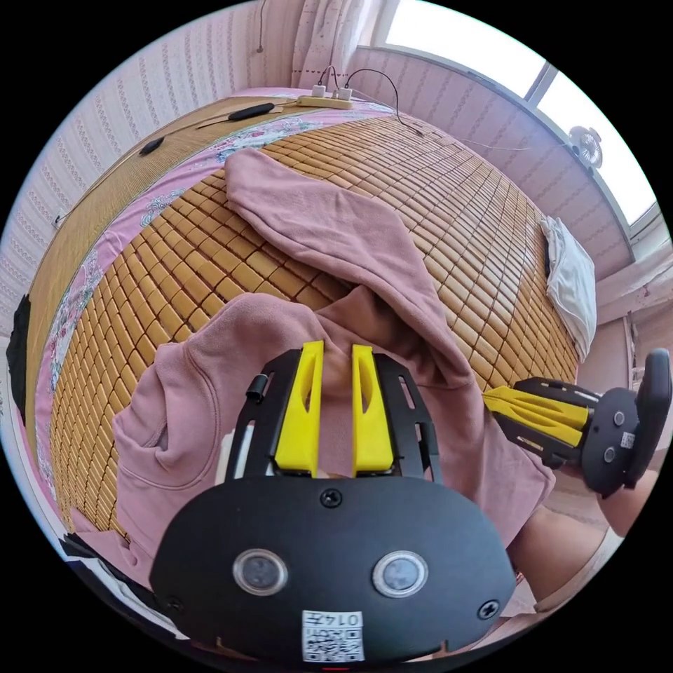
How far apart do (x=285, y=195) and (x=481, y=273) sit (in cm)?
38.1

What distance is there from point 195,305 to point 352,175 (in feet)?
1.306

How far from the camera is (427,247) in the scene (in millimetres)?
305

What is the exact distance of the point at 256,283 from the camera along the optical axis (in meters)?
0.254

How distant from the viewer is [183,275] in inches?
9.64

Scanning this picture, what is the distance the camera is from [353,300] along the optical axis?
0.212 m

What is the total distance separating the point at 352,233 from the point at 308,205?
3.58 inches

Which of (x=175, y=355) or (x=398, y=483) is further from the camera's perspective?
(x=175, y=355)

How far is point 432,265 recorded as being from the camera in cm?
29.6

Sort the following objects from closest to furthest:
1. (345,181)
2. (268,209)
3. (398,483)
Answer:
(398,483) → (268,209) → (345,181)

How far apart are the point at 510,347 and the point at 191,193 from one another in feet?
2.378

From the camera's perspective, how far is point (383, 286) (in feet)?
0.654

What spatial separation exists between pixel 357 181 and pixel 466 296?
31.4 cm

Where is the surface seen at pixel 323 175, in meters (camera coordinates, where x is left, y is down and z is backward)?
(0.033, -0.351, -0.324)

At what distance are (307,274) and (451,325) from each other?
0.744 ft

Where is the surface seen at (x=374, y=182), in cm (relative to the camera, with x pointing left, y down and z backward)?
(-7.6, -34.3, -33.5)

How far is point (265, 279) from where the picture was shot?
0.848 feet

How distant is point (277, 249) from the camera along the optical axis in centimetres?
26.9

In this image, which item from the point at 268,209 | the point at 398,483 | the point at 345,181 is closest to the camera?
the point at 398,483

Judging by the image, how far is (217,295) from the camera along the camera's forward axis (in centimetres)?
24.5

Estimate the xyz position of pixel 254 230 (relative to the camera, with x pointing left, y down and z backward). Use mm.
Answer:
(137, -182, -273)

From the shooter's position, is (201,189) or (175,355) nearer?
(175,355)
